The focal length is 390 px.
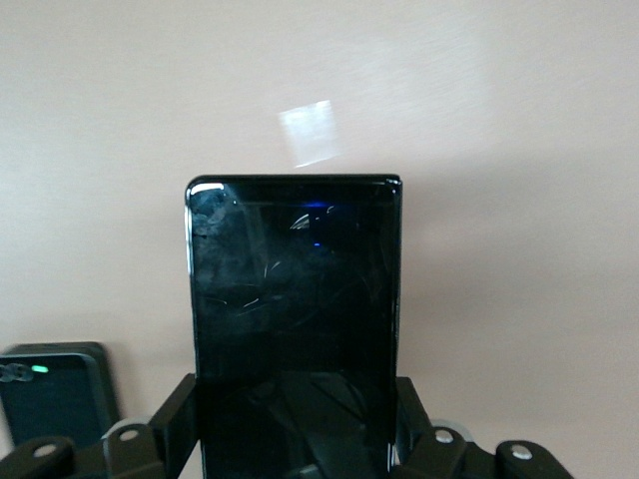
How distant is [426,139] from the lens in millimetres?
202

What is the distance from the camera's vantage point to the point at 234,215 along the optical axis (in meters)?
0.121

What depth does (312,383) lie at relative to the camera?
12.9cm

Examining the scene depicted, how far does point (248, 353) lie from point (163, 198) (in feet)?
0.435

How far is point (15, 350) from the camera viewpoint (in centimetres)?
24.9

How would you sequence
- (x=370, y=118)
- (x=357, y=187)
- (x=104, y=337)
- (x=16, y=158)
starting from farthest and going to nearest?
(x=104, y=337) → (x=16, y=158) → (x=370, y=118) → (x=357, y=187)

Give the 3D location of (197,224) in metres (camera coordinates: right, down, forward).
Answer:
(-0.040, -0.006, 0.122)

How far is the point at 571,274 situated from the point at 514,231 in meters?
0.041

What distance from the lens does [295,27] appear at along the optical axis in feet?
0.639

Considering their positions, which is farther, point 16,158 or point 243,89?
point 16,158

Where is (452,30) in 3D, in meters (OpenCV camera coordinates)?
(0.064, -0.105, 0.188)

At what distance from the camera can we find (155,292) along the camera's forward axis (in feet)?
0.784

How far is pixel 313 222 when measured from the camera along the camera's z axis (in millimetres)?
120

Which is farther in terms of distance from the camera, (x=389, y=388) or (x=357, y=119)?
(x=357, y=119)

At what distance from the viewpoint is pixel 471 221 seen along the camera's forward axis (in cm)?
21.0

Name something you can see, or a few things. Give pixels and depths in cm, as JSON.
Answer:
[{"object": "long black phone", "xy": [294, 310], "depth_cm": 12.6}]

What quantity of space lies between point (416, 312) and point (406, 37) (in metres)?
0.148

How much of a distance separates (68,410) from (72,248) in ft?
0.349
